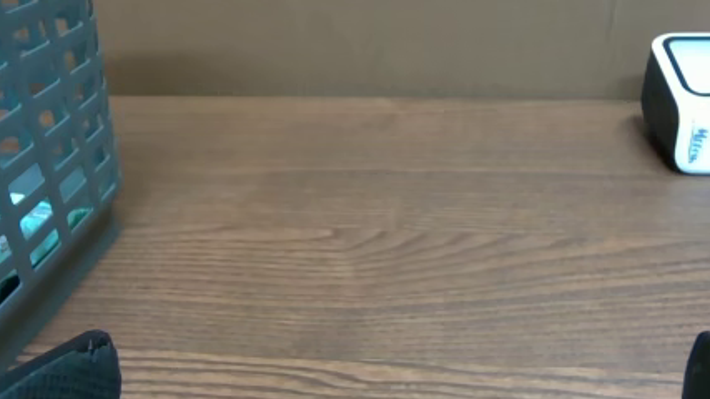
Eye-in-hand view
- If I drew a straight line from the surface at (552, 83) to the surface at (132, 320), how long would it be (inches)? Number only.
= 19.0
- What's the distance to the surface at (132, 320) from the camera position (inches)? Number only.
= 13.7
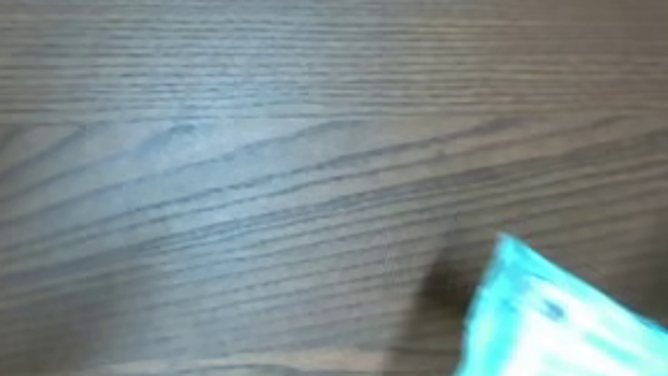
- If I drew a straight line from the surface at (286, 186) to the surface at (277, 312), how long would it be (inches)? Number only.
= 2.6
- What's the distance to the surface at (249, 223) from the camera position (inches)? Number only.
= 15.3
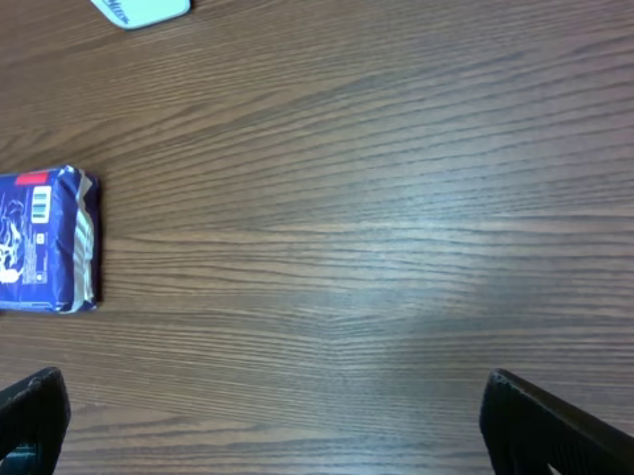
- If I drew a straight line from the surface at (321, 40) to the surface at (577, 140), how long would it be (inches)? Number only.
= 8.3
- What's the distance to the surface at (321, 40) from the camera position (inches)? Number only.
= 14.5
